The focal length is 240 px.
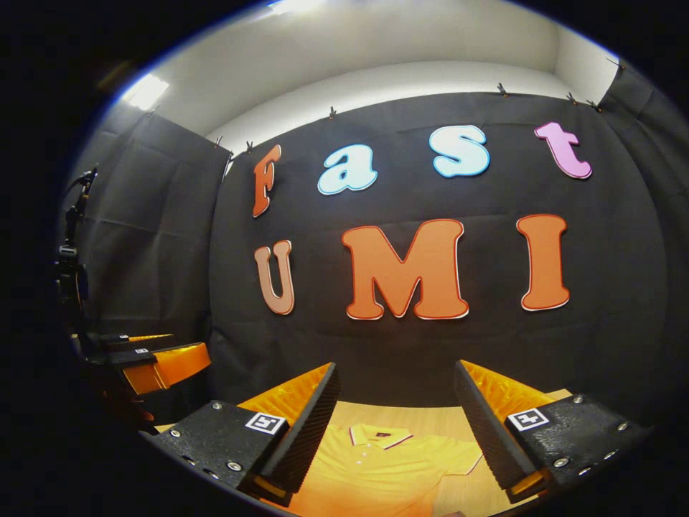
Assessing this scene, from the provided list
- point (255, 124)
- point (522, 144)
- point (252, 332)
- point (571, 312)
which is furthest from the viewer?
point (255, 124)

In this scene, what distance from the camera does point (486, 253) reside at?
0.526 meters

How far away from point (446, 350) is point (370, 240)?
41.9 cm

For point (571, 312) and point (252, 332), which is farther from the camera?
point (252, 332)

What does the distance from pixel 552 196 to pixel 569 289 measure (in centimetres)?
33.0

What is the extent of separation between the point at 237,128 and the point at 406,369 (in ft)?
6.209

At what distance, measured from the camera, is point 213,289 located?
2.866 feet

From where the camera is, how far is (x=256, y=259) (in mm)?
841

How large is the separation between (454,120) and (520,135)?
25.7 centimetres

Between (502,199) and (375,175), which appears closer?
(502,199)

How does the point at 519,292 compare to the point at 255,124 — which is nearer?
the point at 519,292

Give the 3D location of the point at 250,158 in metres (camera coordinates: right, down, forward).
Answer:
(-0.471, -0.527, 0.931)

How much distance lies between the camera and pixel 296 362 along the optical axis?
764 millimetres

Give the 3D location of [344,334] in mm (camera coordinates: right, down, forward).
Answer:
(-6, 266, 678)

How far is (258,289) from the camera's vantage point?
82.5 cm

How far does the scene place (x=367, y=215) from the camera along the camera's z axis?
68.5cm

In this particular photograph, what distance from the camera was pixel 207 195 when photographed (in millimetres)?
820

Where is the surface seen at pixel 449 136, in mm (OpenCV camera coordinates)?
(342, -498, 642)

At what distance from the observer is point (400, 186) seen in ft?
2.171

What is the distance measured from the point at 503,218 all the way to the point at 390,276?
0.375m

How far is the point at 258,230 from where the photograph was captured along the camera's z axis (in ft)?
2.831

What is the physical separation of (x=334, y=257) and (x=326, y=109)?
0.930 m

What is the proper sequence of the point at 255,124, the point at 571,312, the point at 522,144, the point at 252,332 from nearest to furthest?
the point at 571,312
the point at 522,144
the point at 252,332
the point at 255,124
